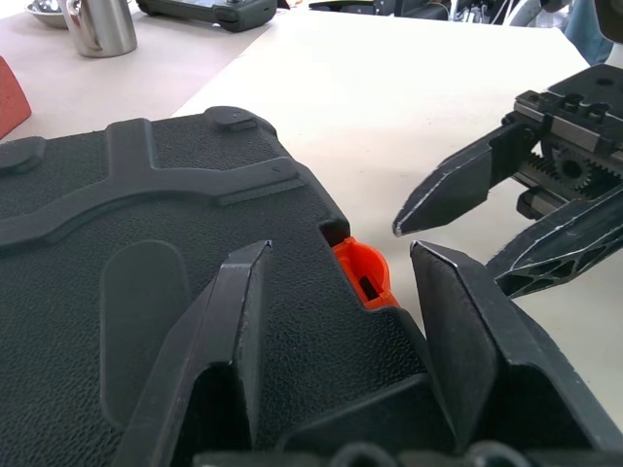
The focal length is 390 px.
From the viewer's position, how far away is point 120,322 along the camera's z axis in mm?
97

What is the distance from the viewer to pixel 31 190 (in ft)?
0.461

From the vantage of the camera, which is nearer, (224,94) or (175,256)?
(175,256)

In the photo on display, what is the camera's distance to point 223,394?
2.37 inches

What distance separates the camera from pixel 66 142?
0.549 ft

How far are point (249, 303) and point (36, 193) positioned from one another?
117mm

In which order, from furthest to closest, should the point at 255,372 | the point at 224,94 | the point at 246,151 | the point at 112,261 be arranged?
the point at 224,94
the point at 246,151
the point at 112,261
the point at 255,372

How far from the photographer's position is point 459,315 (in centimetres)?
7.0

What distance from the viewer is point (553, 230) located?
111 millimetres

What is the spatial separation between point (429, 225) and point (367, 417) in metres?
0.087

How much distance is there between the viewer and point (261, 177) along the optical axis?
5.61 inches

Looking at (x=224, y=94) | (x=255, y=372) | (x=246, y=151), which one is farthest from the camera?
(x=224, y=94)

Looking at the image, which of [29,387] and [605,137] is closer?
[29,387]

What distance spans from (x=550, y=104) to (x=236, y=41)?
40.2 centimetres

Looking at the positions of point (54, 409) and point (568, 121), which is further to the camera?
point (568, 121)

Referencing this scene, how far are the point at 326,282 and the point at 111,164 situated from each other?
9.7 centimetres

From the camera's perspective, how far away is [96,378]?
0.087m

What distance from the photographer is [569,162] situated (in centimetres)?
14.5

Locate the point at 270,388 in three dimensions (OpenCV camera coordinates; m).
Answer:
(-0.009, 0.034, 0.087)

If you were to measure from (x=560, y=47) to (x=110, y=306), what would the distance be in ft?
2.002

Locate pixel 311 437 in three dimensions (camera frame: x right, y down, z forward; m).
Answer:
(0.000, 0.039, 0.076)

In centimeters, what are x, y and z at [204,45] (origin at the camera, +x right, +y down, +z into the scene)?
(-12.2, -22.1, 44.1)

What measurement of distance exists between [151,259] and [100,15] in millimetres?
414
